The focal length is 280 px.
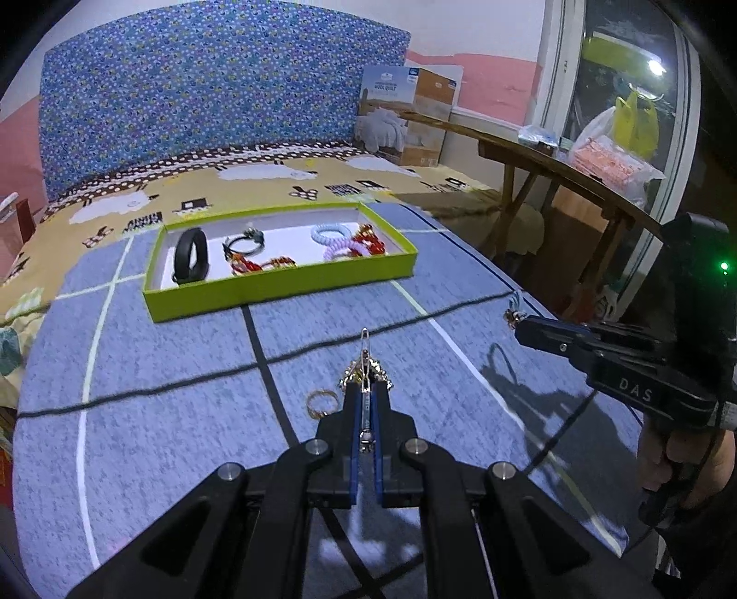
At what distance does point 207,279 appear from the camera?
0.258m

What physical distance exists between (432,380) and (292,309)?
134 millimetres

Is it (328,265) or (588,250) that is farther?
(588,250)

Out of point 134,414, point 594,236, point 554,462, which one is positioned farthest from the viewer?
point 594,236

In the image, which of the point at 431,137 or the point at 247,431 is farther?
the point at 431,137

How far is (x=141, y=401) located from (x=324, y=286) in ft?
0.633

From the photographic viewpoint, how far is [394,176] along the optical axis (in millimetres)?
1002

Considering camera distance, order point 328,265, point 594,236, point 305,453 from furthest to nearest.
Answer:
point 594,236 > point 328,265 > point 305,453

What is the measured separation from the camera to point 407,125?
107.0 cm

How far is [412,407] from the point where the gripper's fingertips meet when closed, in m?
0.074

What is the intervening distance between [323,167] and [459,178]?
2.171 ft

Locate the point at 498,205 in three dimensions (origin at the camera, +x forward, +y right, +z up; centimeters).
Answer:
(88.0, 47.8, 39.9)

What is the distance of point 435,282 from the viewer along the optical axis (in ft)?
1.047

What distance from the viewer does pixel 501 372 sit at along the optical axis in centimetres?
22.6

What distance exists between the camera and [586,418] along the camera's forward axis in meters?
0.193

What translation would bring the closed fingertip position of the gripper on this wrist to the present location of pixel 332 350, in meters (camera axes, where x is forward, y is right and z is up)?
(0.086, -0.024, 0.009)

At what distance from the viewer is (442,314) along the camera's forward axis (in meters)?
0.276

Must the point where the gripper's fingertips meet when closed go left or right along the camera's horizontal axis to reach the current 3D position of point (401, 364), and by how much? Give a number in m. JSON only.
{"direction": "right", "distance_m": 0.029}

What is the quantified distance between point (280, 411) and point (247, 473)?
11.3 cm

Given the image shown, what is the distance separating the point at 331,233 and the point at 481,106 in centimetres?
136.5

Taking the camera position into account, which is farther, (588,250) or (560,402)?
(588,250)

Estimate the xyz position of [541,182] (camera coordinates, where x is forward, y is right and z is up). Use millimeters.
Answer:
(992, 798, 608)

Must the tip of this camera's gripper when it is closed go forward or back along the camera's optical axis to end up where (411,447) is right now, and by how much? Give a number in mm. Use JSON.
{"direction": "back", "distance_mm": 60}

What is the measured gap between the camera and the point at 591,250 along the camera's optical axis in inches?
36.78

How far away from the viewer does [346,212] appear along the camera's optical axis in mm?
393

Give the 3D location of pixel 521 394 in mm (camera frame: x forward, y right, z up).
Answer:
(210, 134, -66)

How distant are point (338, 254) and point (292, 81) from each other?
129.8 cm
